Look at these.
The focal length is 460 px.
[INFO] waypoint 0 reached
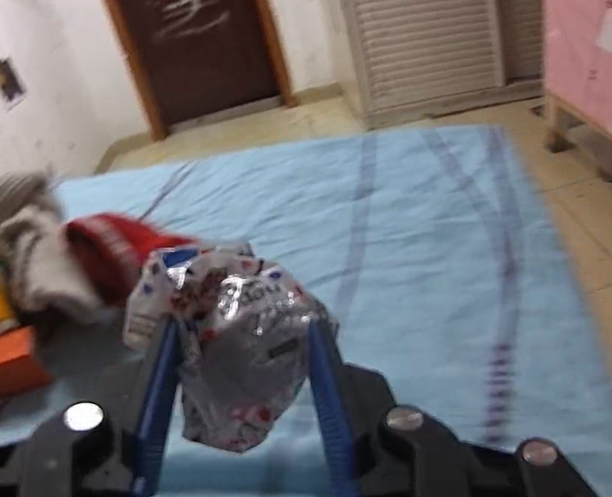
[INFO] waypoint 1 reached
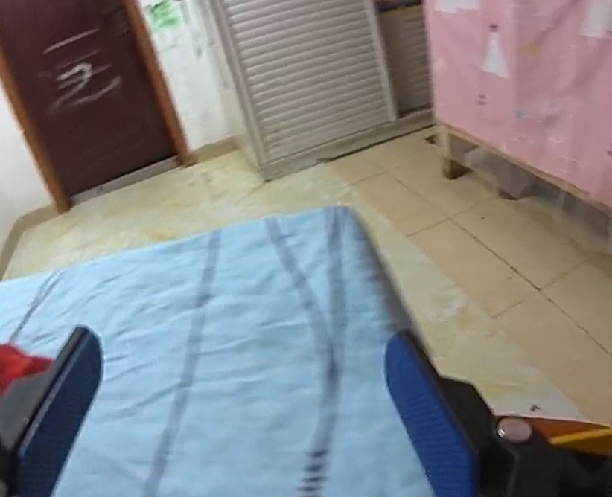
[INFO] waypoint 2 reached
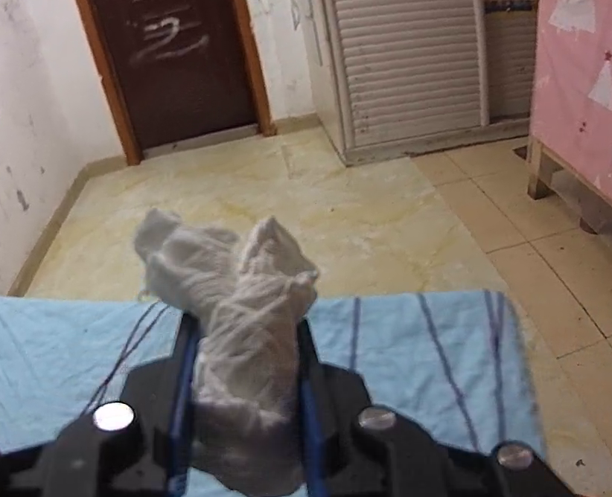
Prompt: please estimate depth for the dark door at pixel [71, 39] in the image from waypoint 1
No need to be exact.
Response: Depth: 2.2 meters.

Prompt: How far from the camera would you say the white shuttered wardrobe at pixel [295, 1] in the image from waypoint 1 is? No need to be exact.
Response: It's about 1.9 meters away.

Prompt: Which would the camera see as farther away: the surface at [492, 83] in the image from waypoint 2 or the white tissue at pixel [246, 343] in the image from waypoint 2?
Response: My answer is the surface at [492, 83] in the image from waypoint 2.

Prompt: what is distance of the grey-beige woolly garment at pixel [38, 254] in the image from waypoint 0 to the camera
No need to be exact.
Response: Estimated at 0.2 meters.

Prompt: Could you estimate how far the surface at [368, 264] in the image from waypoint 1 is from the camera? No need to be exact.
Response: Approximately 0.3 meters.

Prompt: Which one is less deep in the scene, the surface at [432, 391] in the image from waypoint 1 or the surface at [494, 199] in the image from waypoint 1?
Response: Looks like the surface at [432, 391] in the image from waypoint 1.

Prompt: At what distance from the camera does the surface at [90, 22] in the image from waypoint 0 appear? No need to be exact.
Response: Maybe 2.2 meters.

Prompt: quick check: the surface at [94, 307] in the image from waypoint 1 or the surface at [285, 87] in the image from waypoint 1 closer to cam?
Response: The surface at [94, 307] in the image from waypoint 1 is the nearer one.

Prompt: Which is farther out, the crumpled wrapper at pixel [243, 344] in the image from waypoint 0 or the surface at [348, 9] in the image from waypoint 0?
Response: Probably the surface at [348, 9] in the image from waypoint 0.

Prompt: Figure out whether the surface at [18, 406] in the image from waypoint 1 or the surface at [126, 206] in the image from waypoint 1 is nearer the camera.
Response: The surface at [18, 406] in the image from waypoint 1 is closer to the camera.

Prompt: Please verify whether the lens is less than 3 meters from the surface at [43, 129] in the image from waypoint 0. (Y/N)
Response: Y.

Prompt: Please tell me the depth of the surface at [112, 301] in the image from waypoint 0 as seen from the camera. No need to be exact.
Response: Approximately 0.2 meters.

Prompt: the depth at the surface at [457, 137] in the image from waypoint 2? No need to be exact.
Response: It's about 2.1 meters away.

